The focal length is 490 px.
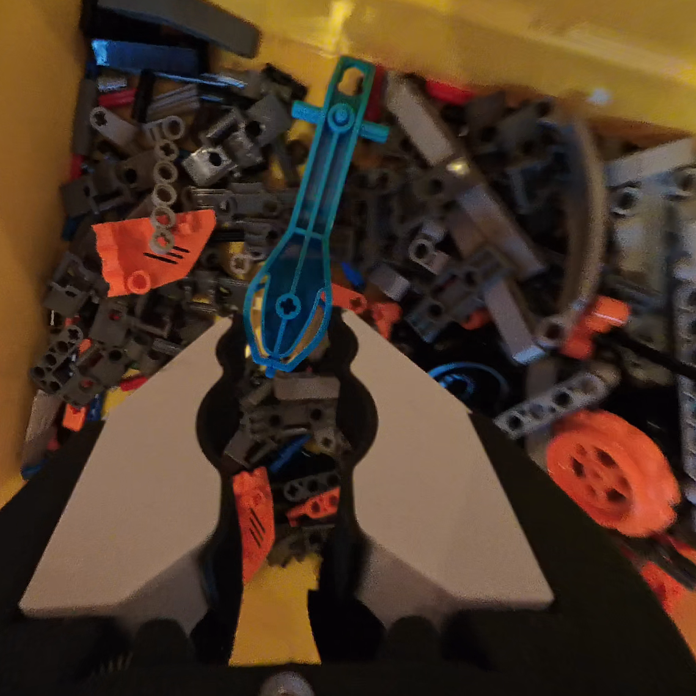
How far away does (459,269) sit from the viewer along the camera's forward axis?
0.16m

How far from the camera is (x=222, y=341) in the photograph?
0.12 meters

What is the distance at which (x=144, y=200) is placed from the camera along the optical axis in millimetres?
164

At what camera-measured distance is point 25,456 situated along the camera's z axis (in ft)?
0.60

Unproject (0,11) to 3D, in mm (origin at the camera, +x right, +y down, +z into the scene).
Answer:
(-93, -89, 123)

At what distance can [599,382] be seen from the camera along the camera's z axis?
0.16 metres

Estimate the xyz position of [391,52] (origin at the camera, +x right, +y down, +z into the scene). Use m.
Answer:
(0.011, -0.086, 0.149)

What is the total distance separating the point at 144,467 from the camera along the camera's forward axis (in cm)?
7.9

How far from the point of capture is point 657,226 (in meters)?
0.16

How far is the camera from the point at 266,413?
0.18m

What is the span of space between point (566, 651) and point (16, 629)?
67 mm

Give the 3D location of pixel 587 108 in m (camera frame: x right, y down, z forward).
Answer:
(0.066, -0.067, 0.150)

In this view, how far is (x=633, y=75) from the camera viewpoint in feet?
0.42
